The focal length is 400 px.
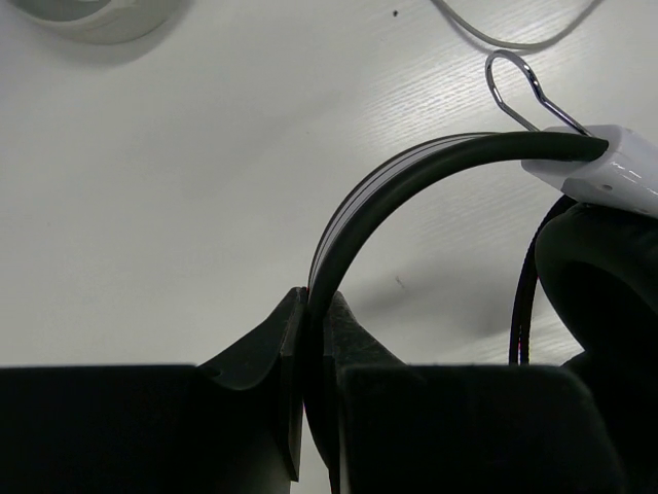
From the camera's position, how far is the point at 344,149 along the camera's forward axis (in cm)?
31.8

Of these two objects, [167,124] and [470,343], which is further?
[167,124]

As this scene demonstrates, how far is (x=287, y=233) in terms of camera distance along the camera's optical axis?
328 mm

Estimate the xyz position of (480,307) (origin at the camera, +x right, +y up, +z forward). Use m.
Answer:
(0.114, -0.042, 0.308)

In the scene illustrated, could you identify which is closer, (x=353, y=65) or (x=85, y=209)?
(x=353, y=65)

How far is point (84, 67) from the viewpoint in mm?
347

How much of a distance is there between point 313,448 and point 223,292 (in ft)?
0.492

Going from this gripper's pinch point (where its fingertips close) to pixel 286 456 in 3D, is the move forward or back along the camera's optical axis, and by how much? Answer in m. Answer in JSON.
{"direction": "back", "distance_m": 0.071}

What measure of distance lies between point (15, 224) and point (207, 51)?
0.778 feet

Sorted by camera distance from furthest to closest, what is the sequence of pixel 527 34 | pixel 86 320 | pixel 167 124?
pixel 86 320, pixel 167 124, pixel 527 34

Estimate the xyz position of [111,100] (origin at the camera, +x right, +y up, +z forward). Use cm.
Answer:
(-19.1, 13.2, 34.5)

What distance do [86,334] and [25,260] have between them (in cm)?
9.1

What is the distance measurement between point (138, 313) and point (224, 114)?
0.187 metres

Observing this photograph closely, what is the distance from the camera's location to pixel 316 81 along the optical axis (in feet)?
1.043

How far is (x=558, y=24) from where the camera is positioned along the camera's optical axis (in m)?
0.288

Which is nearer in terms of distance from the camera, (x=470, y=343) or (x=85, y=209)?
(x=470, y=343)

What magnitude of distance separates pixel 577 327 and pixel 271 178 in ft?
0.790

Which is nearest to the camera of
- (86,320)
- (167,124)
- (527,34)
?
(527,34)

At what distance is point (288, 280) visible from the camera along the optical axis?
330mm

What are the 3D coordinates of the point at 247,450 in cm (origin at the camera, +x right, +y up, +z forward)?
(-1.2, -2.8, 5.8)

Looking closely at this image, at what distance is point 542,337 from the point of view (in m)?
0.302

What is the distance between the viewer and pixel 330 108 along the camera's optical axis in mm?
317

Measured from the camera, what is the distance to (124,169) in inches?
13.66

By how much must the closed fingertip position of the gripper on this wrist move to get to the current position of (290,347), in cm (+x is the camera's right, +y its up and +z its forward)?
(-0.4, -0.5, -5.9)

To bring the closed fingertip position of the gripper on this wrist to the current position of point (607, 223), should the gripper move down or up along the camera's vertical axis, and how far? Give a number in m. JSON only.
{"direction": "up", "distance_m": 0.026}

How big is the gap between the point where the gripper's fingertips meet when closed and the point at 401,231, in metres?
0.178

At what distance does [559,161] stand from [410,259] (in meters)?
0.204
